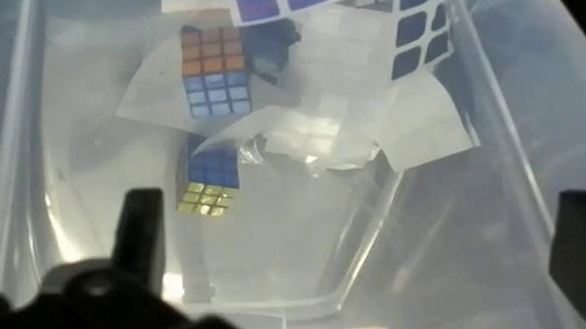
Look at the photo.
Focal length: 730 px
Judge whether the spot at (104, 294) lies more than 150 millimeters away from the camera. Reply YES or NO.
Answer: NO
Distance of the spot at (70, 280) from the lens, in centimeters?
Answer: 11.3 centimeters
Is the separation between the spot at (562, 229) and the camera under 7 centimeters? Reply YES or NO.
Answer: NO
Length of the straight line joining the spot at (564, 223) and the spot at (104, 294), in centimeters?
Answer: 10.3 centimeters
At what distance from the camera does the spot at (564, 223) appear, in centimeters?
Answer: 16.4 centimeters
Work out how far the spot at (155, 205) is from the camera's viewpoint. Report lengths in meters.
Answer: 0.143 meters
